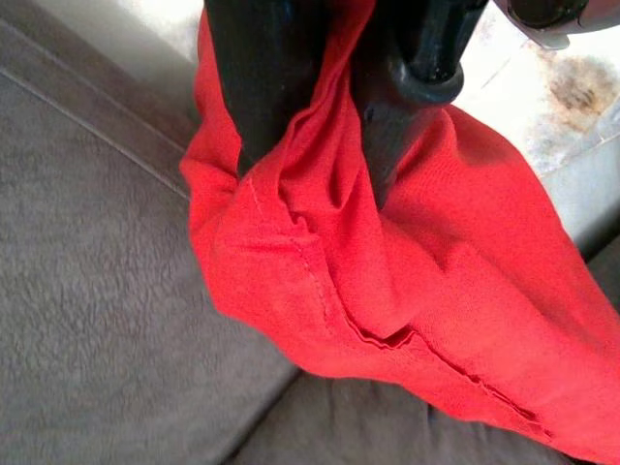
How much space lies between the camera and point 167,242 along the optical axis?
0.688 ft

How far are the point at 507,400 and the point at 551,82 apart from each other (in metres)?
0.771

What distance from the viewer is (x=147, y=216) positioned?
0.206 m

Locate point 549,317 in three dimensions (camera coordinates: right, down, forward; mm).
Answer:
(75, 27, 120)

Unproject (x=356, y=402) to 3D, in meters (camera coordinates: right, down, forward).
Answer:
(0.026, 0.102, 0.227)

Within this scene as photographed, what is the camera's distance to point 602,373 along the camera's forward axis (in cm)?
13.0

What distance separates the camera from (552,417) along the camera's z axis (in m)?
0.137

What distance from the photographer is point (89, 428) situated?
0.697ft

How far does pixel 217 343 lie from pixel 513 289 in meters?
0.178

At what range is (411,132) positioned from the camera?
6.3cm

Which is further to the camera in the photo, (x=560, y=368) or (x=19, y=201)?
(x=19, y=201)

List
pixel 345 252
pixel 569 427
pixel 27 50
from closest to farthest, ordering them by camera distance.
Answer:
pixel 345 252
pixel 569 427
pixel 27 50

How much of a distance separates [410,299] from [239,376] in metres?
0.196

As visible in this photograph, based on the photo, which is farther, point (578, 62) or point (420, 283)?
point (578, 62)

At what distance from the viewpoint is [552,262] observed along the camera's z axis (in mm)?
135

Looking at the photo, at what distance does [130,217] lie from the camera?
200 mm

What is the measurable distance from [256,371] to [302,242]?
0.699 ft

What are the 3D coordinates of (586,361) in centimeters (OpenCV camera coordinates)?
(9.0, 4.3, 12.5)

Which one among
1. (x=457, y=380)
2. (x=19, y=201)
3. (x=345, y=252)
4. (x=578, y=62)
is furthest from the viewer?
(x=578, y=62)

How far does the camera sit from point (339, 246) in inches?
2.57

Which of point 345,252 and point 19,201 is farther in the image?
point 19,201

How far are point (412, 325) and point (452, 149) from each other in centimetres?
5.7

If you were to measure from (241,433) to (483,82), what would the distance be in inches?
26.50
